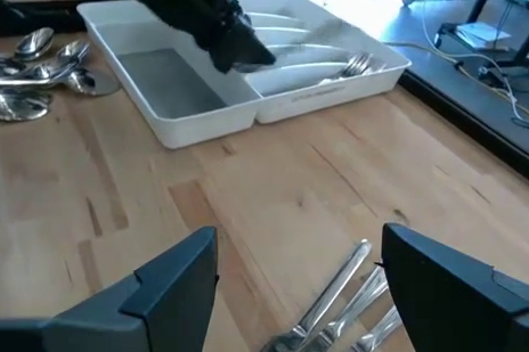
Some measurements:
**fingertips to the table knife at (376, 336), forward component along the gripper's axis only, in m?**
0.12

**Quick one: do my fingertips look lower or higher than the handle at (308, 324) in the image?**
higher

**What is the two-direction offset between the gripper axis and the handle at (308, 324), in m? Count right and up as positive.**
[0.02, -0.14]

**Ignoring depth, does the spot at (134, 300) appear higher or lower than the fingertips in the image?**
lower

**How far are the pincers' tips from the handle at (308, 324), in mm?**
191

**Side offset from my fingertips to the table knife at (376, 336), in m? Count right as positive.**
0.07

